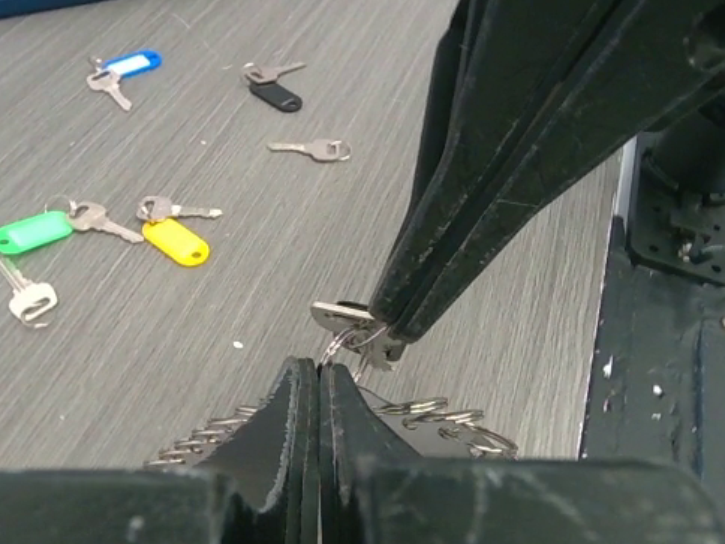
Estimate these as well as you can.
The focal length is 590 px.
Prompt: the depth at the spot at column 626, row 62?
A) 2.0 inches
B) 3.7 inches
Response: B) 3.7 inches

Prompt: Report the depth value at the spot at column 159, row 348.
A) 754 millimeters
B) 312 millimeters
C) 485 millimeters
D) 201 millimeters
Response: B) 312 millimeters

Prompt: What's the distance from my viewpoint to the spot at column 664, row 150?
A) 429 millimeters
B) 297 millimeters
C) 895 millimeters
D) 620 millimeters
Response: A) 429 millimeters

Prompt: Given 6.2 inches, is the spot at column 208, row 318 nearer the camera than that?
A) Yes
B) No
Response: B) No

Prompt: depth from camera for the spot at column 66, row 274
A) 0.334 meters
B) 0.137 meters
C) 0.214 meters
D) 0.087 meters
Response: A) 0.334 meters

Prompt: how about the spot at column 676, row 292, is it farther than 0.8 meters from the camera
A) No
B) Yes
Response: A) No

